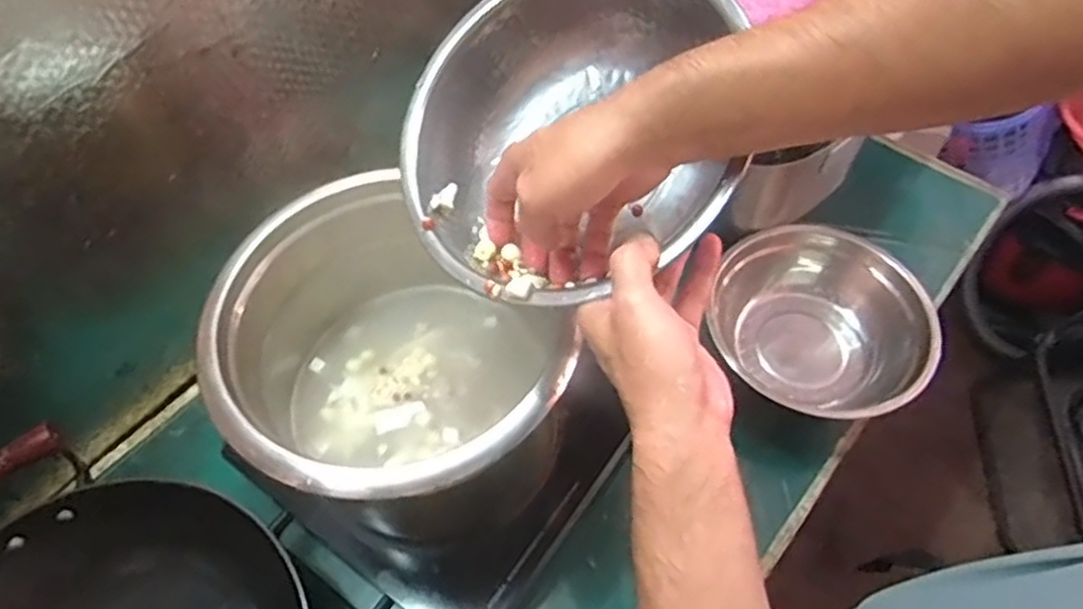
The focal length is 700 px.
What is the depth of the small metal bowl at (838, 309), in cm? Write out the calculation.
Opposite edges: (706, 321), (939, 321)
Actual size ≈ 25.0 cm
Size in the image = 939 - 706 = 233 px
Depth = focal length · actual size / size in the image = 700 · 25.0 / 233 = 75.1 cm
